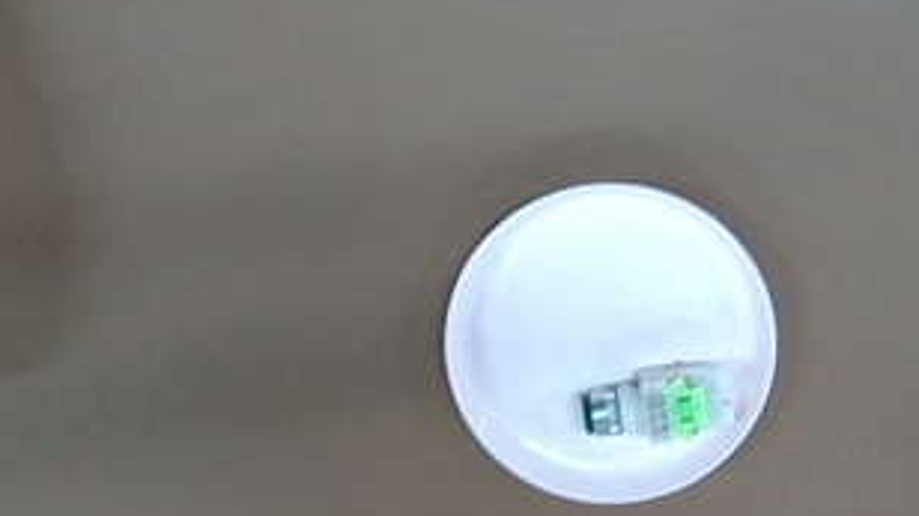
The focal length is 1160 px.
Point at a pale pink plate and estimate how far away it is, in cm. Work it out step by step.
Location: (610, 287)
Edges: (446, 343), (777, 343)
Size in pixels = 777 - 446 = 331 px
Actual size ≈ 18.5 cm
Depth = focal length * actual size / size in pixels = 1160 * 18.5 / 331 = 64.8 cm
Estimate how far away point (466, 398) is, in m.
0.650
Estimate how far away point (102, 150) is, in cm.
65.4
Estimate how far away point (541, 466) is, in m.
0.658
